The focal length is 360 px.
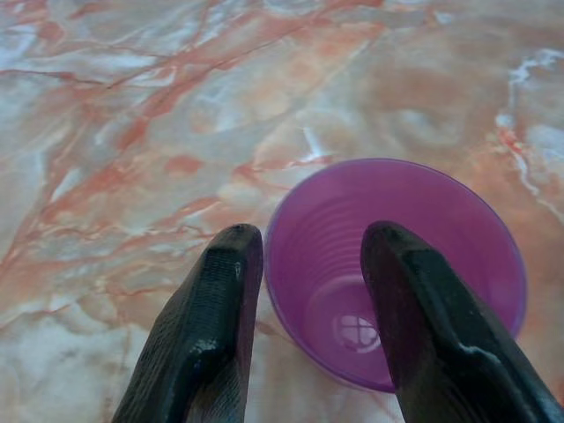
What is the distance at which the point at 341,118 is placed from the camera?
0.264 meters

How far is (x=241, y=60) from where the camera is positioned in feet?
1.047

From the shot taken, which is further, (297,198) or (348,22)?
(348,22)

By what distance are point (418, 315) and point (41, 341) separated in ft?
0.671

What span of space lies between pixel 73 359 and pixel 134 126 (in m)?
0.174

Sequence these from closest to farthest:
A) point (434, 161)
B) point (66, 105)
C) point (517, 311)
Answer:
point (517, 311)
point (434, 161)
point (66, 105)

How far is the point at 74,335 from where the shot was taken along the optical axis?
190 mm

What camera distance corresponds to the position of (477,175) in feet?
0.740

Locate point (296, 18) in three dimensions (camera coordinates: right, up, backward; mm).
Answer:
(12, 189, -350)

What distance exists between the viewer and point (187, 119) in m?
0.280

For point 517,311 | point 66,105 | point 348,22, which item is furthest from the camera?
point 348,22

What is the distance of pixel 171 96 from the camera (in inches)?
11.76

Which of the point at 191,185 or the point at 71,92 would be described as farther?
the point at 71,92

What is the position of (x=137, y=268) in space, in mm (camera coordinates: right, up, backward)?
(-87, -34, -209)

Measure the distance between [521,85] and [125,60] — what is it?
1.116 ft

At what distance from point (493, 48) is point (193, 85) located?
0.836 feet

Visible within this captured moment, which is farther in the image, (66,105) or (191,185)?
(66,105)

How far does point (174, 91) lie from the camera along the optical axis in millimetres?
302

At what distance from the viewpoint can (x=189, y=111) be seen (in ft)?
0.936

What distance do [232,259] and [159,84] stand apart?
0.283m

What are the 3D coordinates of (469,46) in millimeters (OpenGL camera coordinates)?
(157, 140, -303)

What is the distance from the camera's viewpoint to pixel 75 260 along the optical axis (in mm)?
217

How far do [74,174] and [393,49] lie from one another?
0.275 metres
